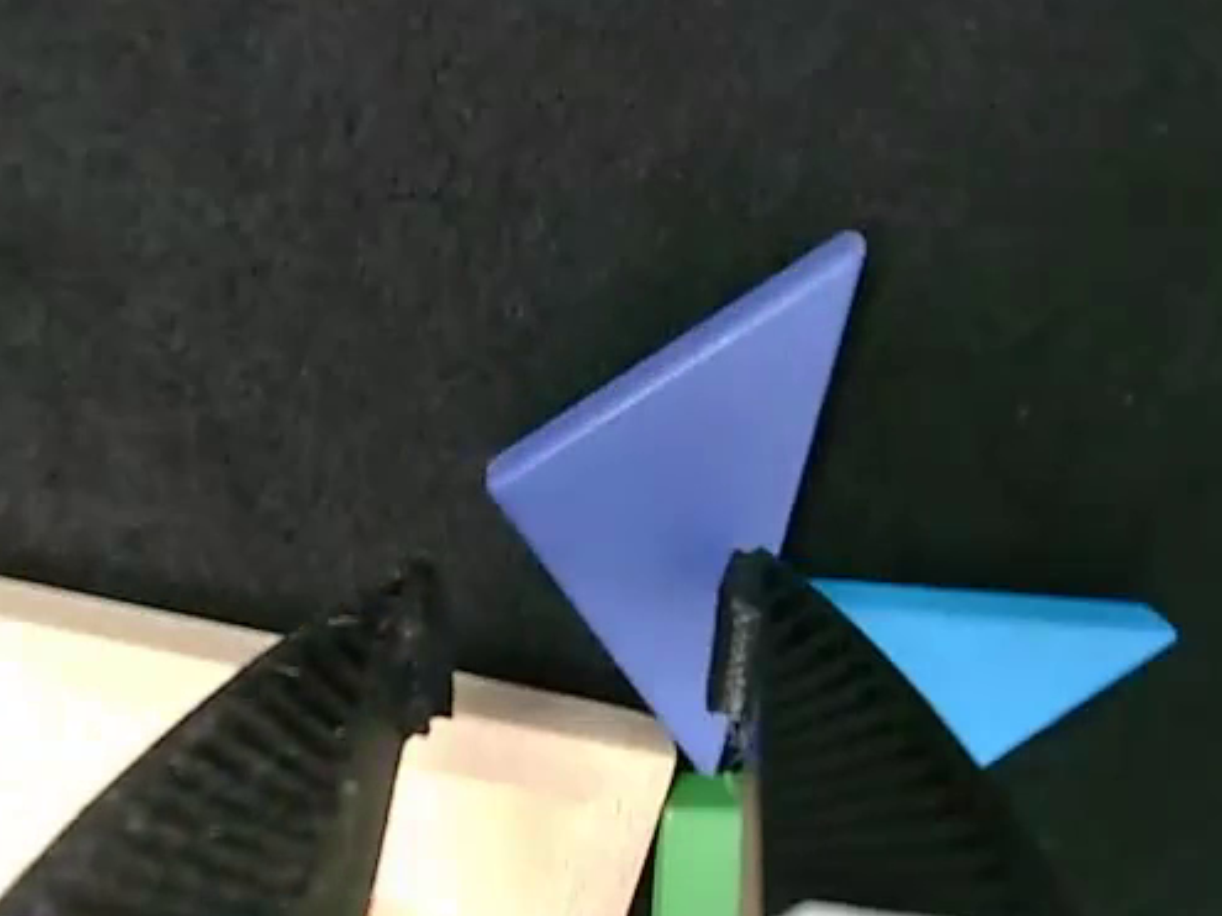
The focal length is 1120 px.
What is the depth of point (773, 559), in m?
0.127
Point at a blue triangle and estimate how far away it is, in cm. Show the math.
Pixel: (670, 470)
Endpoints: (538, 431), (791, 505)
Size in pixels = √((791 − 538)² + (505 − 431)²) = 264 px
True size ≈ 3.1 cm
Depth = focal length × true size ÷ size in pixels = 1120 × 3.1 ÷ 264 = 13.2 cm
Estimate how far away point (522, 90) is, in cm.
12.2
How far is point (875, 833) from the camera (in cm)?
8.8
